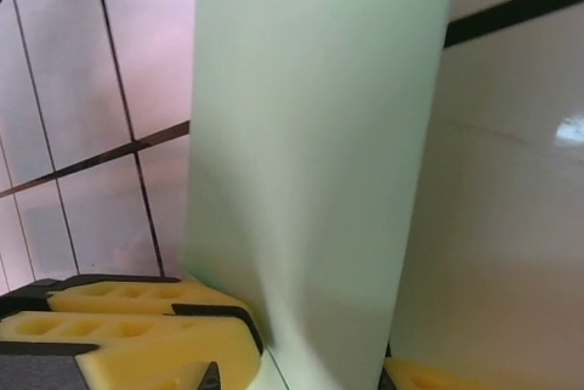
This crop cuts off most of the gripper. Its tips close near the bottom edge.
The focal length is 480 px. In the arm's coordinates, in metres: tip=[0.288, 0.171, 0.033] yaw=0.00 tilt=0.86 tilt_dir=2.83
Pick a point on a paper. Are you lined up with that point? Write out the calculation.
Paper: at (321, 26)
Going straight down, the gripper lands at: (352, 353)
Offset right in the picture ≈ -0.008 m
Offset up in the picture ≈ 0.068 m
Picture right, in the arm's axes = (cos(yaw), sin(yaw)) = (cos(0.00), sin(0.00)) = (1.000, 0.000)
Picture up, in the arm's axes = (-sin(yaw), cos(yaw)) = (0.000, 1.000)
Move = offset right × picture right + offset up × picture up = -0.008 × (1.000, 0.000) + 0.068 × (0.000, 1.000) = (-0.008, 0.068) m
New position = tip + move = (0.288, 0.171) + (-0.008, 0.068) = (0.280, 0.239) m
Length of the move = √((-0.008)² + 0.068²) = 0.068 m
Lined up (within 0.02 m)? 0.068 ≥ 0.02, so no
